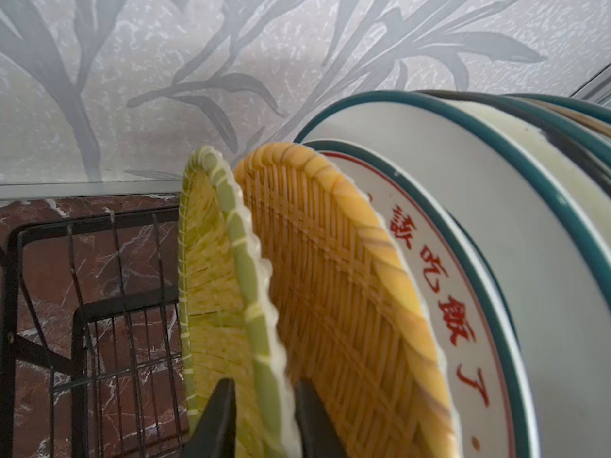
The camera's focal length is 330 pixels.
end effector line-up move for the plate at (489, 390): 0.062 meters right and 0.006 meters up
